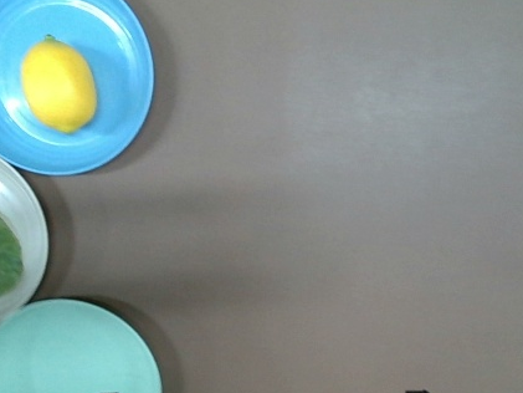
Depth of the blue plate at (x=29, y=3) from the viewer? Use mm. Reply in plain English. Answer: Relative to the camera, the blue plate at (x=29, y=3) sits at a depth of 466 millimeters.
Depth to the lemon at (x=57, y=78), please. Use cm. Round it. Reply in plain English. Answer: Measured from the camera, the lemon at (x=57, y=78) is 43 centimeters away.
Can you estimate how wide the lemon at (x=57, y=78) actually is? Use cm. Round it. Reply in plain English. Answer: From the image, the width of the lemon at (x=57, y=78) is estimated at 7 centimeters.
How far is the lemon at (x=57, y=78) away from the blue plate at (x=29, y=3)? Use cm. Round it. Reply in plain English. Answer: The 3D distance between the lemon at (x=57, y=78) and the blue plate at (x=29, y=3) comes to 10 centimeters.
